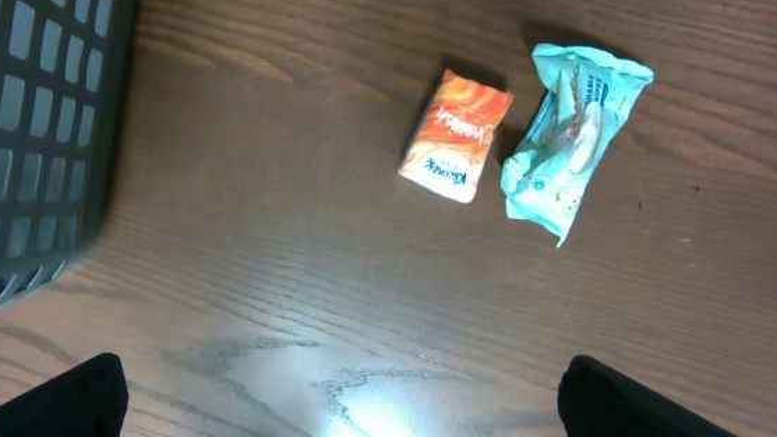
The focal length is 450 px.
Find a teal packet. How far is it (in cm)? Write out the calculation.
Pixel: (593, 81)
Edge pixels: (509, 217), (600, 51)
Size in the image = sqrt((600 - 509)^2 + (217 - 51)^2) = 189 px
Physical size: about 11.7 cm
Distance from the camera = focal length * physical size / size in the image = 450 * 11.7 / 189 = 27.9 cm
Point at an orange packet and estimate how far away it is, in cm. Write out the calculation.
Pixel: (469, 106)
Edge pixels: (433, 190), (476, 83)
Size in the image = sqrt((476 - 433)^2 + (190 - 83)^2) = 115 px
Physical size: about 7.3 cm
Distance from the camera = focal length * physical size / size in the image = 450 * 7.3 / 115 = 28.6 cm
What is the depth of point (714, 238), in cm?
30.3
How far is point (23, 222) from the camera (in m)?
0.246
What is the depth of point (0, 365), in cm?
35.7
